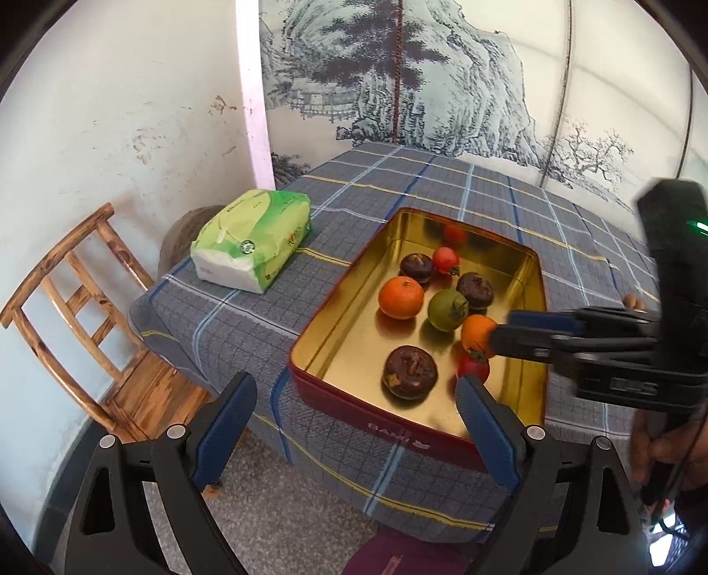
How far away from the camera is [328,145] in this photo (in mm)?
842

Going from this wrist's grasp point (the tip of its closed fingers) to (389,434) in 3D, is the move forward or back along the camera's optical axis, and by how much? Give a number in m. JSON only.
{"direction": "forward", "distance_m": 0.033}

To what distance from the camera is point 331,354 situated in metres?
0.226

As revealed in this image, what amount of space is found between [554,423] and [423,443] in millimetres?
135

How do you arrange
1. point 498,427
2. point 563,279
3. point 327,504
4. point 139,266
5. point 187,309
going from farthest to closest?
point 327,504, point 139,266, point 563,279, point 187,309, point 498,427

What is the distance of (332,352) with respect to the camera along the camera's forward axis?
0.745ft

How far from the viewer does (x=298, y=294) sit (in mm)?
273

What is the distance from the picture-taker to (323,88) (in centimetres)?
68.5

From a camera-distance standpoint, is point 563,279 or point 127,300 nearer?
point 563,279

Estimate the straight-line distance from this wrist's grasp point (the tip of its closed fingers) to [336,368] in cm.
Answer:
9.1

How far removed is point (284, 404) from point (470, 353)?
0.498 ft

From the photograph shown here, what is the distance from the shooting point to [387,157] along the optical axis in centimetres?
59.6

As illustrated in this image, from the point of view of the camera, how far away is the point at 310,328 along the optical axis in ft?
0.621

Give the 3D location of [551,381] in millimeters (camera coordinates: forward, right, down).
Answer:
(202, 187, 78)

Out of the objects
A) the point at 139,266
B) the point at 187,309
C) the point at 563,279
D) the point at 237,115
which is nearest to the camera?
the point at 187,309

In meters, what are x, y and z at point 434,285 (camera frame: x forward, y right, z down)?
(0.286, 0.086, -0.016)

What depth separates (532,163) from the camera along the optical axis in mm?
625

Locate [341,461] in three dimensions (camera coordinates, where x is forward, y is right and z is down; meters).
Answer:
(0.182, -0.010, 0.123)

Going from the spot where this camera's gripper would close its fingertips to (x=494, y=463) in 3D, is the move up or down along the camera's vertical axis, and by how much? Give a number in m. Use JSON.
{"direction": "down", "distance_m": 0.018}

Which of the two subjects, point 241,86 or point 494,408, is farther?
point 241,86

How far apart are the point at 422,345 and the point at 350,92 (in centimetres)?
82.6

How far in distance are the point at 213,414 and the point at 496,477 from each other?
0.094m

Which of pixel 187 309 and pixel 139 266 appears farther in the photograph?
pixel 139 266

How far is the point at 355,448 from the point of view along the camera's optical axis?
181 mm

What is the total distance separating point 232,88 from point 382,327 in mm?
1027

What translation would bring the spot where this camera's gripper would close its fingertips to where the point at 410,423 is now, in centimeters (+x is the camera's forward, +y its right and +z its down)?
(0.7, 3.1, 3.4)

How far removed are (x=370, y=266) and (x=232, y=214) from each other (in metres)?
0.161
